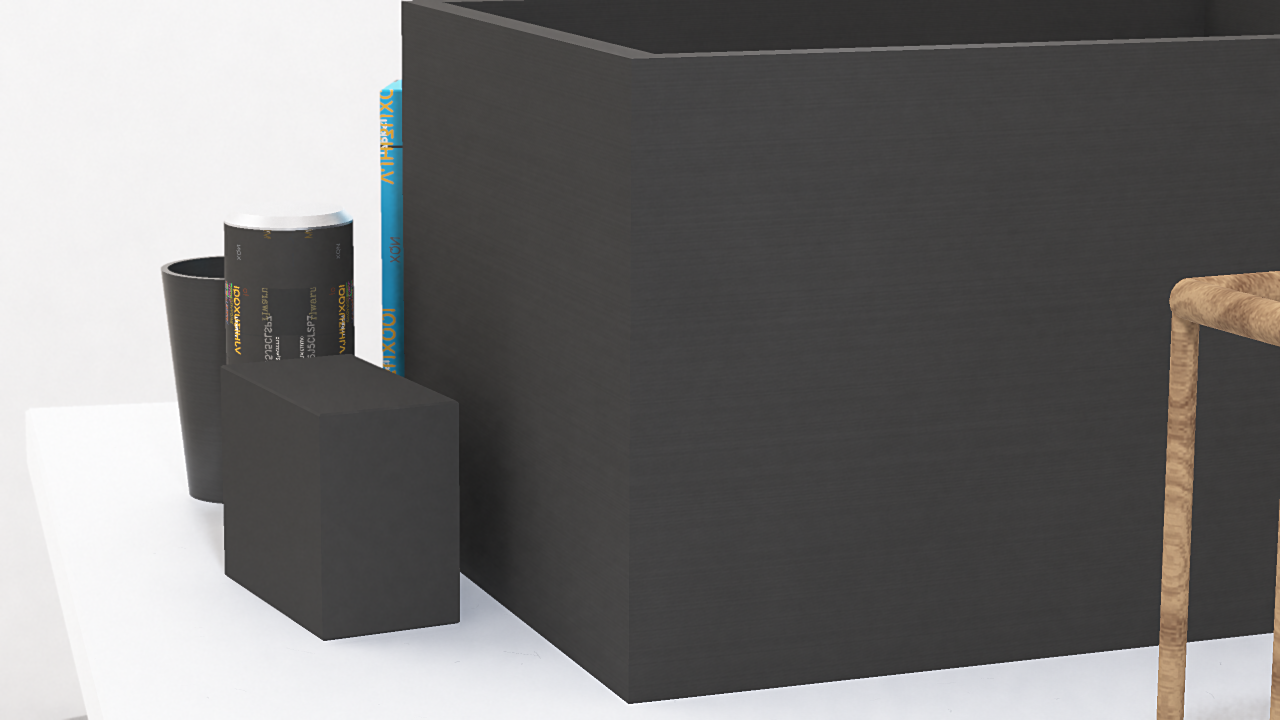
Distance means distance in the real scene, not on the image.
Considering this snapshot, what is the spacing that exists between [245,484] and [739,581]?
0.739 feet

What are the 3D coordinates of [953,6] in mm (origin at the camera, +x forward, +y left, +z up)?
(1331, -134, 151)

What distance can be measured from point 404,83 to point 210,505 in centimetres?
21.1

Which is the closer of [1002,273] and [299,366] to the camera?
[1002,273]

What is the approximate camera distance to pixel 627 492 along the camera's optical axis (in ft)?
3.435

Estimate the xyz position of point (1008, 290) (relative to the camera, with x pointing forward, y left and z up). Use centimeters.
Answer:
(108.4, -12.9, 2.4)

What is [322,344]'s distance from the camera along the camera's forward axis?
4.154 ft

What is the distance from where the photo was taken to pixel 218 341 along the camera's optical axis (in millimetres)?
1319

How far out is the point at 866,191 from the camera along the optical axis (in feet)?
3.468

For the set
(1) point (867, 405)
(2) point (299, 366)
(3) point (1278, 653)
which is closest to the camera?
(3) point (1278, 653)

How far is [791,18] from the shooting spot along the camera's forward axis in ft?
4.279

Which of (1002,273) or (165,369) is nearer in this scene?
(1002,273)

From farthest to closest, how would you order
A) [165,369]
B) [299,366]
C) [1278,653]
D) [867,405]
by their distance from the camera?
1. [165,369]
2. [299,366]
3. [867,405]
4. [1278,653]

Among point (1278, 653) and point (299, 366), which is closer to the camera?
point (1278, 653)

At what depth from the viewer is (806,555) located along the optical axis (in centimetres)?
107.4

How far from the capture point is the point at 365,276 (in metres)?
3.902

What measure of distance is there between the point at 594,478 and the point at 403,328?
0.267m

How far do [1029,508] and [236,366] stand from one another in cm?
31.5

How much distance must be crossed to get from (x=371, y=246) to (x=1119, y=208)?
2.853 metres

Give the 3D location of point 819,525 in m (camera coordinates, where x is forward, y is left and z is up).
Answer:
(1.074, -0.062, -0.057)

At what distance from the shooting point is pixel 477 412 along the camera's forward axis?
1.196 meters

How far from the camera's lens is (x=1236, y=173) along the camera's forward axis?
43.65 inches

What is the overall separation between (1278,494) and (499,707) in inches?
11.90
